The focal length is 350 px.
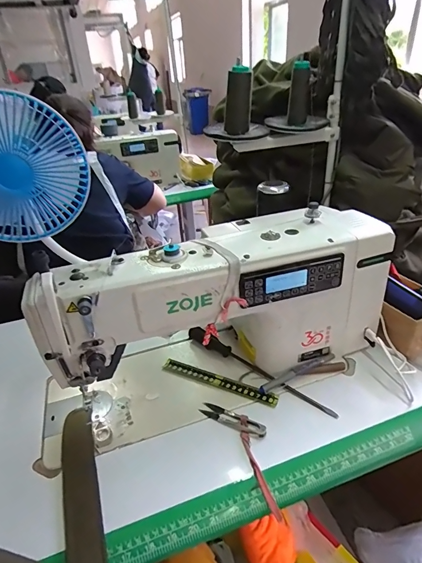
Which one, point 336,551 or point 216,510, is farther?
point 336,551

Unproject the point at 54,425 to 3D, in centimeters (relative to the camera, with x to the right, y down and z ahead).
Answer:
(-23.1, 21.3, 52.6)

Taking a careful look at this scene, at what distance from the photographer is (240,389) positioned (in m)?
0.556

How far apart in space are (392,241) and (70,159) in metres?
0.453

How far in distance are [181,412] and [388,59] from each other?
2.383ft

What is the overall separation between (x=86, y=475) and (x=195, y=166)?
4.704ft

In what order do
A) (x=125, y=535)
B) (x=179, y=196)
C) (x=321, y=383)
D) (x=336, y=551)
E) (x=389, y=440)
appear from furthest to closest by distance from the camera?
(x=179, y=196)
(x=336, y=551)
(x=321, y=383)
(x=389, y=440)
(x=125, y=535)

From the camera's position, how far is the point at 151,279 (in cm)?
43.9

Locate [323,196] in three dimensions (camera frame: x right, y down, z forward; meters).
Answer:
(0.262, -0.197, 0.825)

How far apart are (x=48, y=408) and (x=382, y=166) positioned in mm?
801

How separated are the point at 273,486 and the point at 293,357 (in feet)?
0.626

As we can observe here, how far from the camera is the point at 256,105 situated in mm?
925

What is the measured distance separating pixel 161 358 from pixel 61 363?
0.204 m

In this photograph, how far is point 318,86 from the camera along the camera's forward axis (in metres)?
0.755

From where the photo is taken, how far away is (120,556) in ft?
1.267

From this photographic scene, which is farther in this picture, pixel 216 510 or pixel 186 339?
pixel 186 339

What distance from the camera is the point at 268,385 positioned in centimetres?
53.7

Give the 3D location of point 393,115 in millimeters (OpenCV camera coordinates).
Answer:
(372, -338, 724)

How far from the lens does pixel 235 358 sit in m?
0.612

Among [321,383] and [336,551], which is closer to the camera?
[321,383]

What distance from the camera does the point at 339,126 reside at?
740 mm

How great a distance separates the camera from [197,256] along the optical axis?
47.1 cm

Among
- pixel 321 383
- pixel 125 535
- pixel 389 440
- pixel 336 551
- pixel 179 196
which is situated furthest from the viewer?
pixel 179 196
